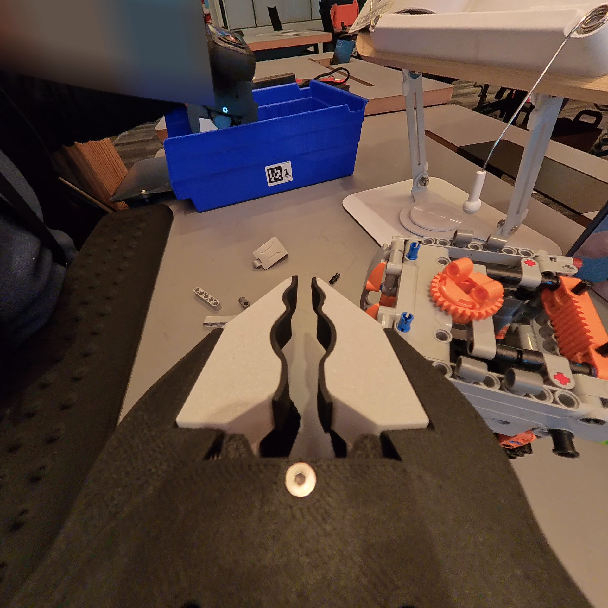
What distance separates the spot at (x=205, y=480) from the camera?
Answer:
1.9 inches
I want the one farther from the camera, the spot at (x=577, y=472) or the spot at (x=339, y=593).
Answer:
the spot at (x=577, y=472)
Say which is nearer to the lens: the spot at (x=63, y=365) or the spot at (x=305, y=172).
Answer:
the spot at (x=63, y=365)
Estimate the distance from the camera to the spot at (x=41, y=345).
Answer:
8.6 inches
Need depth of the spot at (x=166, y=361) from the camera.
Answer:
8.8 inches
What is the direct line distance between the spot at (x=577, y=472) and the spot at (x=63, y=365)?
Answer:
14.2 inches
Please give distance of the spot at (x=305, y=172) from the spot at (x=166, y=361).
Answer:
13.2 inches
